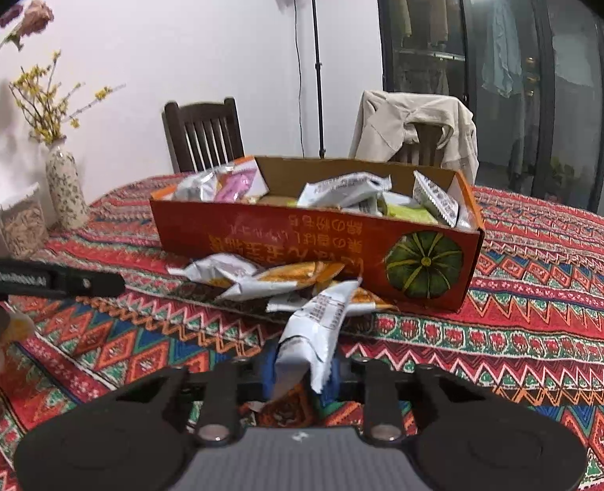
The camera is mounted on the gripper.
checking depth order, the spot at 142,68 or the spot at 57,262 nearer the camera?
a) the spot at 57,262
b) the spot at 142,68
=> a) the spot at 57,262
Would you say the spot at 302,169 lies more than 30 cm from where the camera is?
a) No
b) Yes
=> b) Yes
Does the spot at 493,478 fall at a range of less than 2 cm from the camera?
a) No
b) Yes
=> a) No
